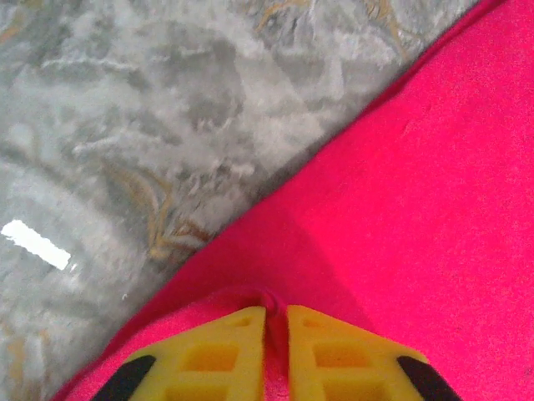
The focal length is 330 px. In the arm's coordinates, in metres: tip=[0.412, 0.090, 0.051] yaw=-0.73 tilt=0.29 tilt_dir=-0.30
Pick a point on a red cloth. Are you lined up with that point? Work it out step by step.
Red cloth: at (399, 236)
Where the gripper would land: (269, 308)
Gap right in the picture ≈ 0.059 m
Gap up in the picture ≈ 0.008 m
Picture right, in the arm's axes = (cos(yaw), sin(yaw)) = (cos(-0.73), sin(-0.73)) = (0.745, -0.667)
Picture up, in the arm's axes = (-sin(yaw), cos(yaw)) = (0.667, 0.745)
Move = gap right · picture right + gap up · picture up = 0.059 · (0.745, -0.667) + 0.008 · (0.667, 0.745) = (0.049, -0.033) m
New position = tip + move = (0.412, 0.090) + (0.049, -0.033) = (0.461, 0.057) m
Distance to move = √(0.049² + (-0.033)²) = 0.059 m
Lined up (within 0.02 m)? 0.059 ≥ 0.02, so no
